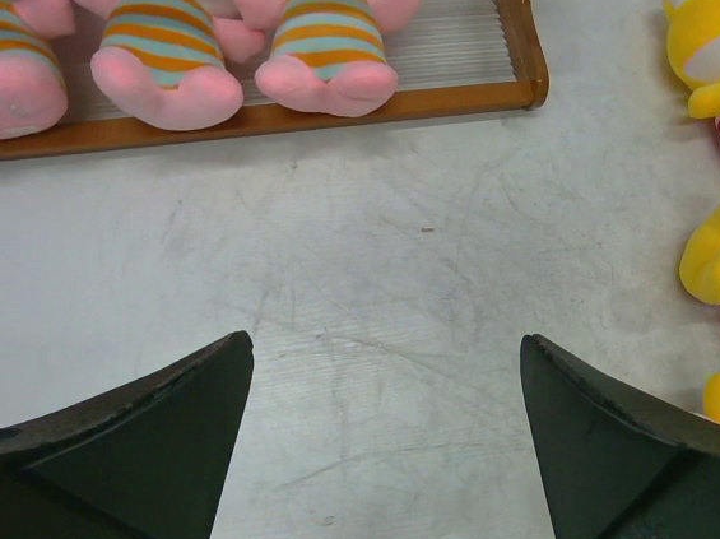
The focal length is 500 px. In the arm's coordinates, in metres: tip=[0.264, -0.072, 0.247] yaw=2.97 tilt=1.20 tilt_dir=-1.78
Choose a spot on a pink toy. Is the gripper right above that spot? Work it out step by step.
Pink toy: at (326, 66)
Going straight down, the gripper lands at: (372, 404)
Error right in the picture ~ -0.041 m
Error up in the picture ~ 0.223 m
Picture right, in the arm's axes = (cos(yaw), sin(yaw)) = (cos(2.97), sin(2.97)) = (-0.985, 0.171)
Picture up, in the arm's axes = (-sin(yaw), cos(yaw)) = (-0.171, -0.985)
Move = error right * picture right + error up * picture up = -0.041 * (-0.985, 0.171) + 0.223 * (-0.171, -0.985) = (0.002, -0.227) m
New position = tip + move = (0.264, -0.072) + (0.002, -0.227) = (0.266, -0.299) m
Length of the move = sqrt(0.002**2 + (-0.227)**2) = 0.227 m
Lined up (within 0.02 m)? 0.227 >= 0.02, so no
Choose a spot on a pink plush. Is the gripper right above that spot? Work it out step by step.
Pink plush: at (32, 86)
Going straight down, the gripper lands at: (372, 404)
Error right in the picture ~ -0.228 m
Error up in the picture ~ 0.189 m
Picture right, in the arm's axes = (cos(yaw), sin(yaw)) = (cos(2.97), sin(2.97)) = (-0.985, 0.171)
Picture up, in the arm's axes = (-sin(yaw), cos(yaw)) = (-0.171, -0.985)
Move = error right * picture right + error up * picture up = -0.228 * (-0.985, 0.171) + 0.189 * (-0.171, -0.985) = (0.192, -0.225) m
New position = tip + move = (0.264, -0.072) + (0.192, -0.225) = (0.456, -0.297) m
Length of the move = sqrt(0.192**2 + (-0.225)**2) = 0.296 m
Lined up (within 0.02 m)? 0.296 >= 0.02, so no
